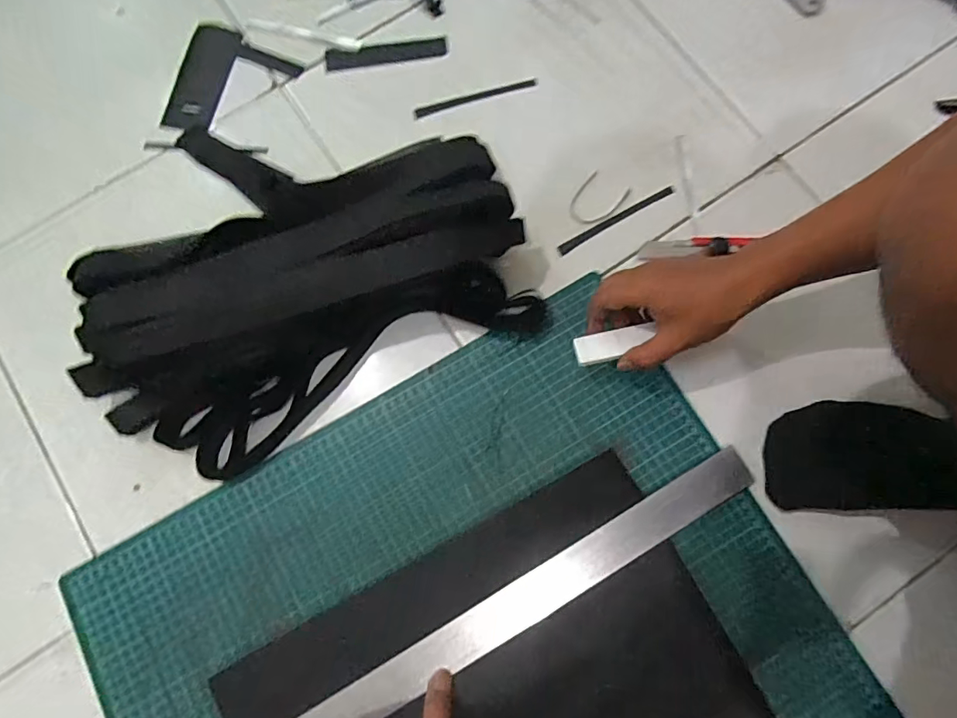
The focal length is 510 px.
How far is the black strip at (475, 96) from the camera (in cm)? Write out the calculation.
Edges: (413, 115), (537, 80)
Actual size ≈ 14.7 cm
Apparent size = √((537 - 413)² + (115 - 80)²) = 129 px
Depth = focal length × actual size / apparent size = 510 × 14.7 / 129 = 58.1 cm
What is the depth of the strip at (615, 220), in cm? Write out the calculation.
Edges: (557, 252), (672, 187)
Actual size ≈ 14.0 cm
Apparent size = √((672 - 557)² + (252 - 187)²) = 132 px
Depth = focal length × actual size / apparent size = 510 × 14.0 / 132 = 54.1 cm
